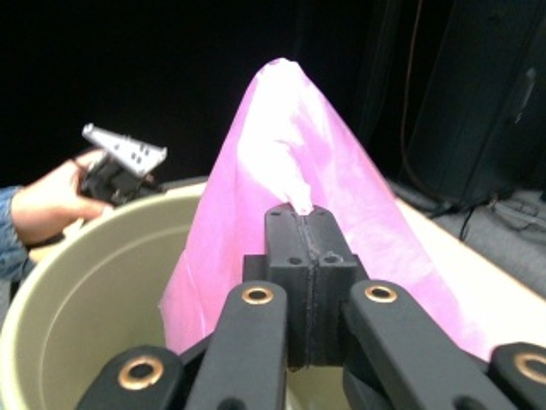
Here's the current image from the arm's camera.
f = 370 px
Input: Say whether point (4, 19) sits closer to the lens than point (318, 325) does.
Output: no
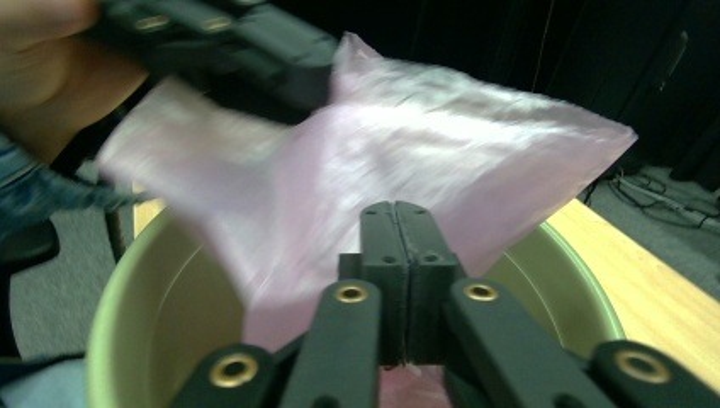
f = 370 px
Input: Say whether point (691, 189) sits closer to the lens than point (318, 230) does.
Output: no
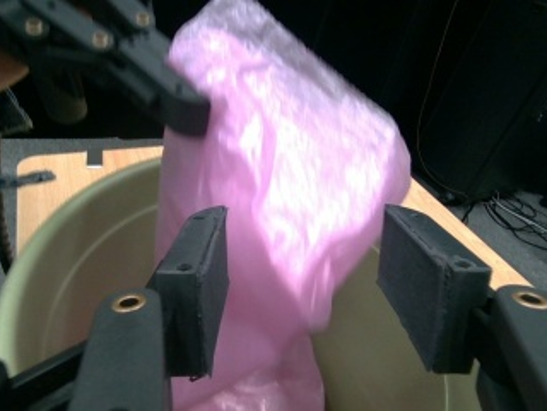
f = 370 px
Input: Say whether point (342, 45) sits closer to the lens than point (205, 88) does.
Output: no
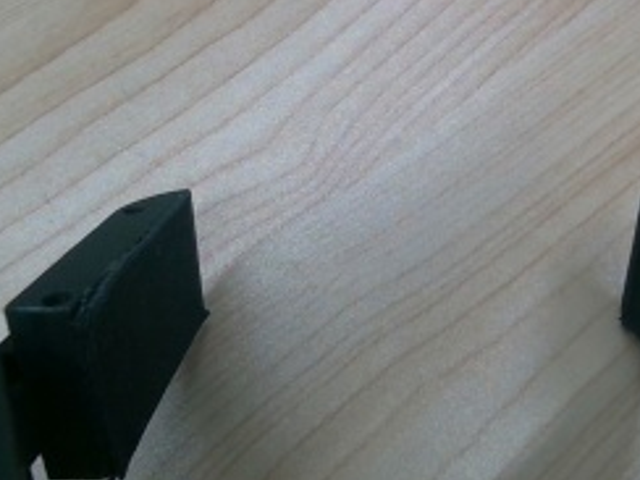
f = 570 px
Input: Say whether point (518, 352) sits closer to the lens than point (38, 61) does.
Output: yes
